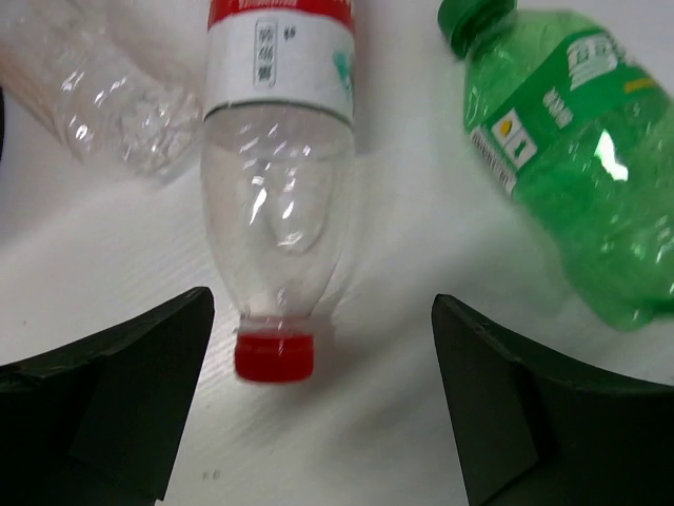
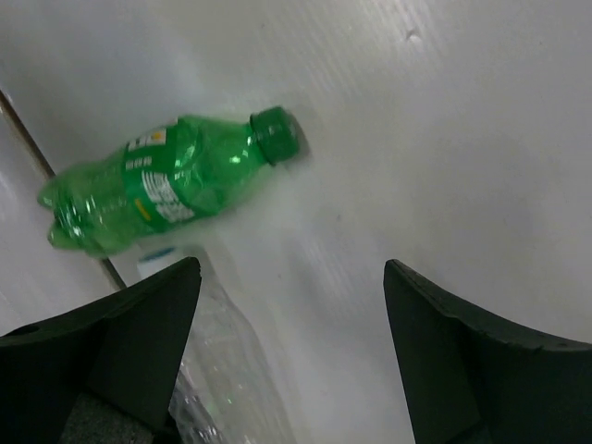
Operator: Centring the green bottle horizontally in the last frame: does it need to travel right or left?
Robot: Right
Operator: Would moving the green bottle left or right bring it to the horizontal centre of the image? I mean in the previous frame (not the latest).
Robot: Left
